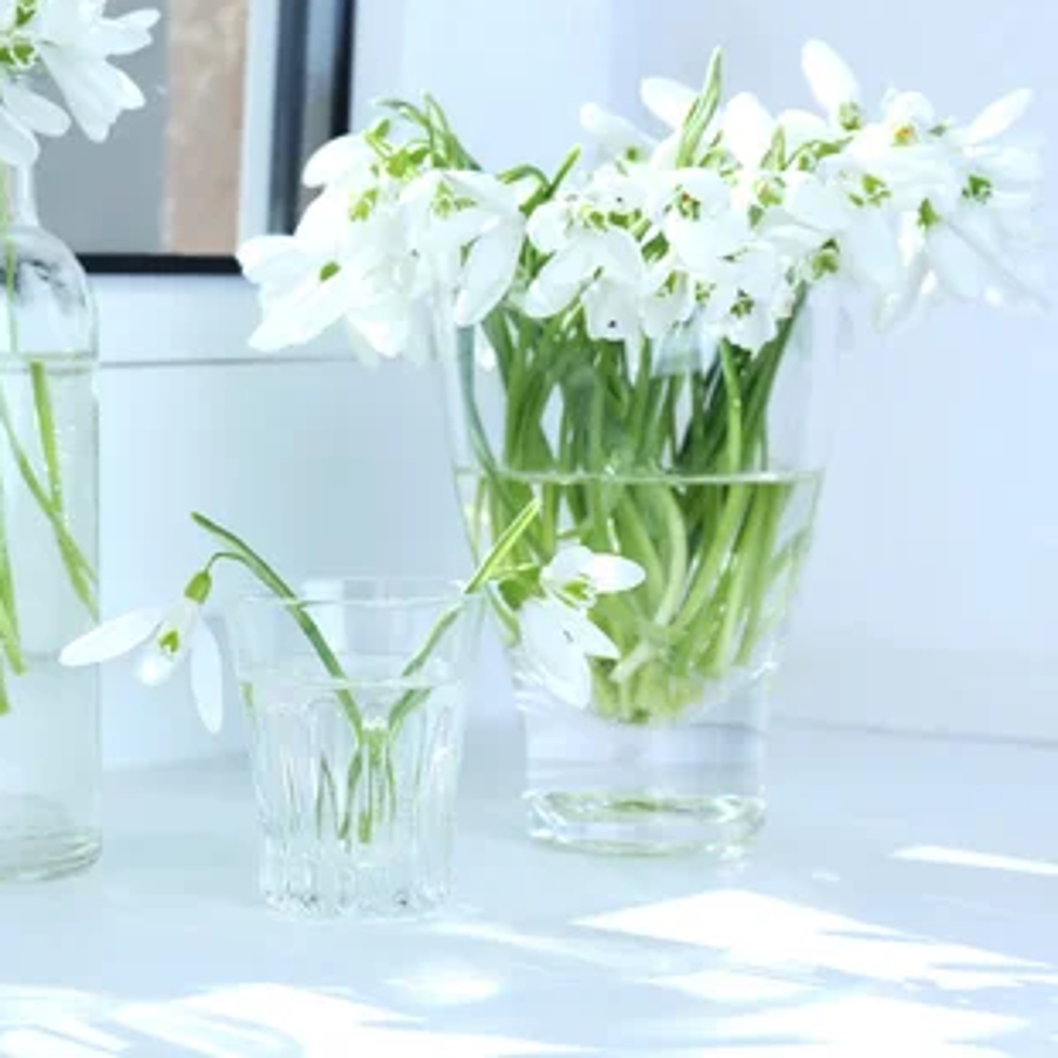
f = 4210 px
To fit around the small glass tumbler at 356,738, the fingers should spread 3.8 cm.
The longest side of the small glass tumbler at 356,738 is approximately 6.2 cm.
